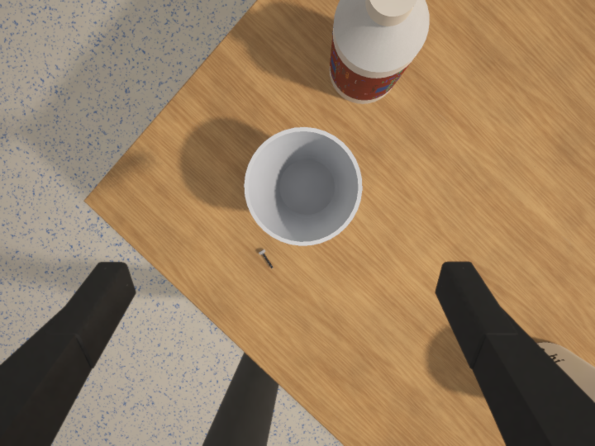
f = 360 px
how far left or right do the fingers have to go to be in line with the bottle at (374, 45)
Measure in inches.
Maybe 2.2 in right.

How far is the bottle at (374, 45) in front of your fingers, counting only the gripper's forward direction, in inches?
6.9 in ahead.

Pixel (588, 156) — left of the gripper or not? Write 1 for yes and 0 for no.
0

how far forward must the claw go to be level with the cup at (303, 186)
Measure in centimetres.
Looks like 23.4 cm.

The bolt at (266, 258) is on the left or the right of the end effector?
It's left for the bolt at (266, 258).

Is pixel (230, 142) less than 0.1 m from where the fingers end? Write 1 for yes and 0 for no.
0

